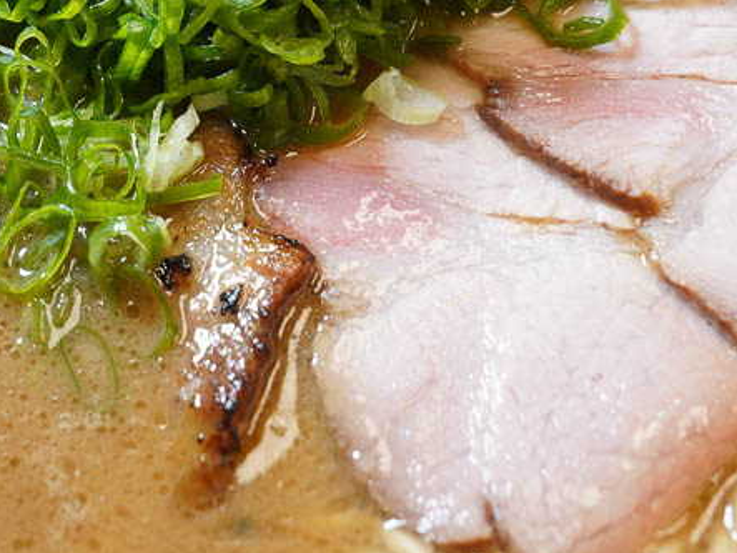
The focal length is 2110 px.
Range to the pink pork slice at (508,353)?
about 23.7 cm

